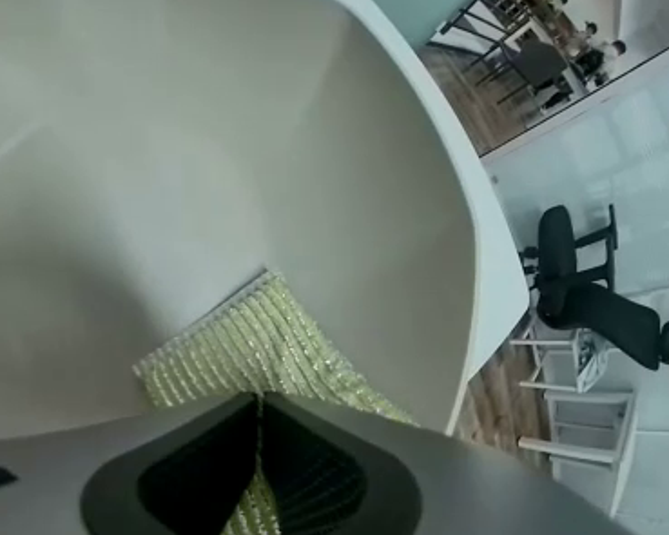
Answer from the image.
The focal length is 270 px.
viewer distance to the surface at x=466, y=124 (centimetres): 202.3
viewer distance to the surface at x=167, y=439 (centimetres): 6.0
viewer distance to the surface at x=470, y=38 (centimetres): 242.7
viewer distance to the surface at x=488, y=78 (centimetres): 253.5
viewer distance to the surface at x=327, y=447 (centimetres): 7.2
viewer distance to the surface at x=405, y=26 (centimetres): 134.7
